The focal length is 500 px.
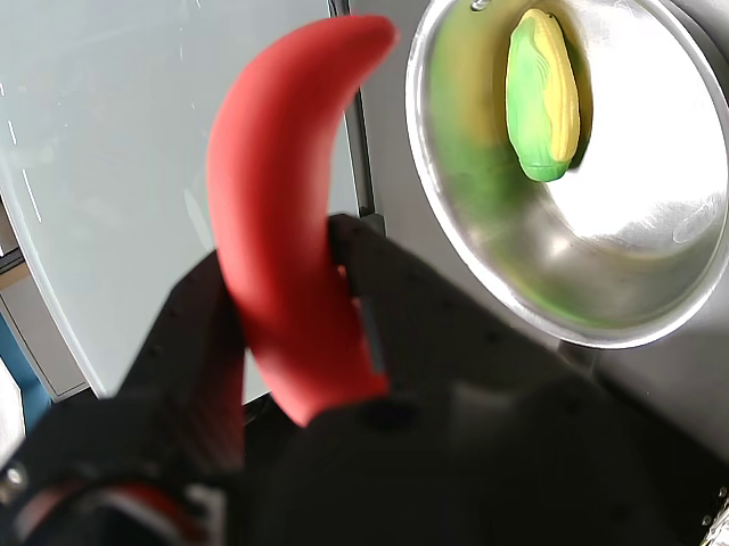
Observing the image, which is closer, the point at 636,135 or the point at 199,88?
the point at 636,135

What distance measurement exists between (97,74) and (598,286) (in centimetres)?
43.5

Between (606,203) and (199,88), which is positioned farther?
(199,88)

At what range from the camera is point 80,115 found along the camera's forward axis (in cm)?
36.1

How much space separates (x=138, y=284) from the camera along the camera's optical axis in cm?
45.0

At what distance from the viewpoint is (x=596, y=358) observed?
1.198ft

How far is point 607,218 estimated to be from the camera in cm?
30.5

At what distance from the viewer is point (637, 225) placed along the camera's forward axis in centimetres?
28.6

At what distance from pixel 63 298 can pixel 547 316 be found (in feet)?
1.368

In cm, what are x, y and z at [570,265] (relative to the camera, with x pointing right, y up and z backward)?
(14.8, 0.7, -31.0)

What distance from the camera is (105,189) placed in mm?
398

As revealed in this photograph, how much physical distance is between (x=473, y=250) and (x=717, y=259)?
17.0 centimetres

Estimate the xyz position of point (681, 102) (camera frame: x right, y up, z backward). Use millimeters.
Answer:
(197, 104, -220)

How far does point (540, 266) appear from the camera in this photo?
312mm

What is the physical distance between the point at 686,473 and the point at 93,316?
1.832 feet

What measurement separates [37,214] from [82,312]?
0.110m

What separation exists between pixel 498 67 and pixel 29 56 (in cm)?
38.7

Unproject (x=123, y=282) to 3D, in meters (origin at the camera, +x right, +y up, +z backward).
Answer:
(-0.224, -0.006, -0.439)

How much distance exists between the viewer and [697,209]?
23.8 cm

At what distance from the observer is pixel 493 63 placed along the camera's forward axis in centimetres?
29.6

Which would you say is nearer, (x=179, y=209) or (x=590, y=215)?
(x=590, y=215)
